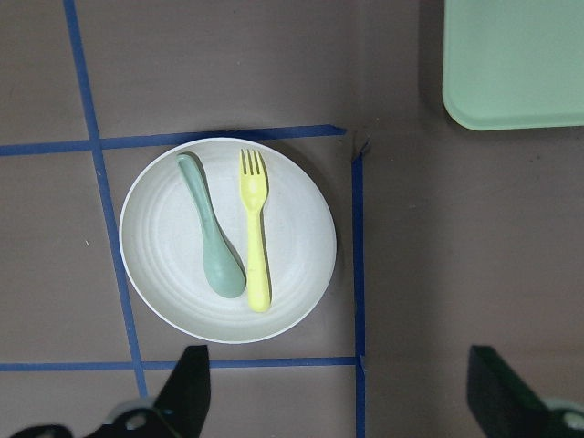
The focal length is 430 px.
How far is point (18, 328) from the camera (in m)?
0.461
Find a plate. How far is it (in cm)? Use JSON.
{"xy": [161, 248], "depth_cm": 42.1}
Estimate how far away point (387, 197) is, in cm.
40.1
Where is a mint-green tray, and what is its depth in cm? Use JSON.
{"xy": [514, 70], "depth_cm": 36.2}
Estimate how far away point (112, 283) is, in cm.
44.2
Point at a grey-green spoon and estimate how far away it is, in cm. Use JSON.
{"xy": [224, 273], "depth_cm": 41.8}
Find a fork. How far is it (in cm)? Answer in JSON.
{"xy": [252, 171], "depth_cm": 39.1}
